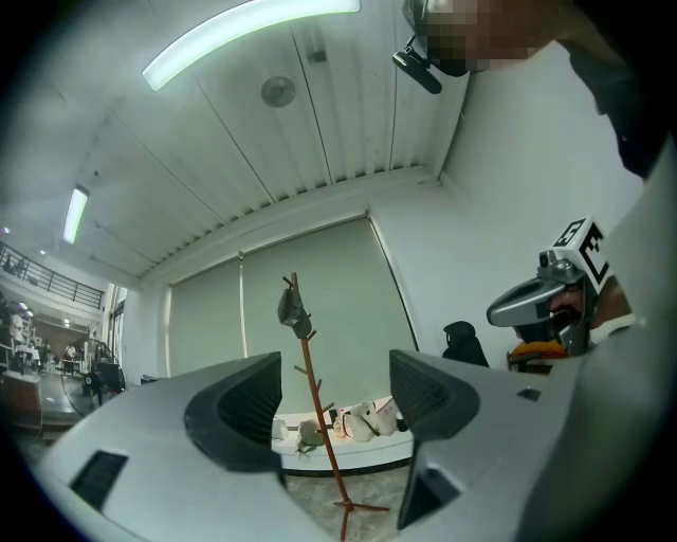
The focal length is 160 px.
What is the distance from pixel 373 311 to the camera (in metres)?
1.500

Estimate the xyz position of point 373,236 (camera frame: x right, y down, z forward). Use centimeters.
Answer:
(40.4, -39.0, 177.0)

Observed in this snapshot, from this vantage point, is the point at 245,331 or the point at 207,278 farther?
the point at 207,278

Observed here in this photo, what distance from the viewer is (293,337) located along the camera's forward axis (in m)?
1.519

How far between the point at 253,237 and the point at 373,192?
1566 mm

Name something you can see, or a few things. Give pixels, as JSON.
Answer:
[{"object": "stand", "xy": [326, 433]}]

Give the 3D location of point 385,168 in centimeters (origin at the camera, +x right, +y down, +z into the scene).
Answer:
(56.6, -122.6, 168.9)

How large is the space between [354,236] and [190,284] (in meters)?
2.589

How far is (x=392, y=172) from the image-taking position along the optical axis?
1701mm

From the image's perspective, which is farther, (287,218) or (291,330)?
(287,218)

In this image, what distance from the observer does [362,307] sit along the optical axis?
1528 mm

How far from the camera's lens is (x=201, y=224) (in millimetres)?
1676

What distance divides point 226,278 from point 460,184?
3.104 metres

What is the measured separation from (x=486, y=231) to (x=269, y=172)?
2310 millimetres

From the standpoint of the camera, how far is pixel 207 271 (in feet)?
6.554

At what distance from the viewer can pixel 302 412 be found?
1.247m

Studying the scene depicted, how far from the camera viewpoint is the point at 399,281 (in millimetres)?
1525

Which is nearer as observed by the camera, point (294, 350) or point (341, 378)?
point (341, 378)
